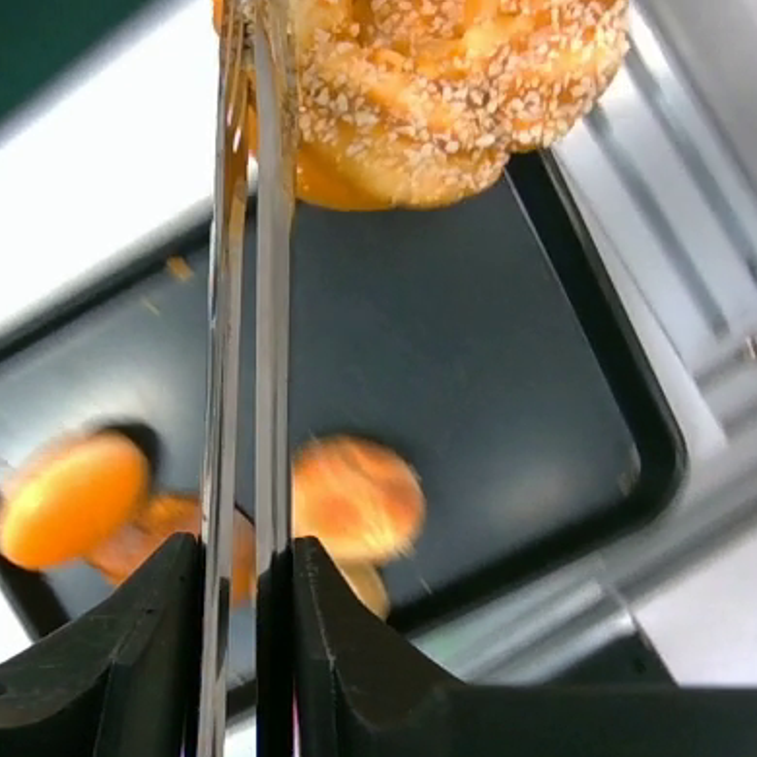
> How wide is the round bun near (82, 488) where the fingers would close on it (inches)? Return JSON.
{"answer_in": 2.1}
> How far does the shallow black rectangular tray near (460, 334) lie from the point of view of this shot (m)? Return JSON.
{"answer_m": 0.386}
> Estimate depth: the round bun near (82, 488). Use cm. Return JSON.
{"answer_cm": 36.4}
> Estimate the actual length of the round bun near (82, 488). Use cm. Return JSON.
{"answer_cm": 8.5}
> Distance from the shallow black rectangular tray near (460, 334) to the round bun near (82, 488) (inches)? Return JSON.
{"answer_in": 8.0}
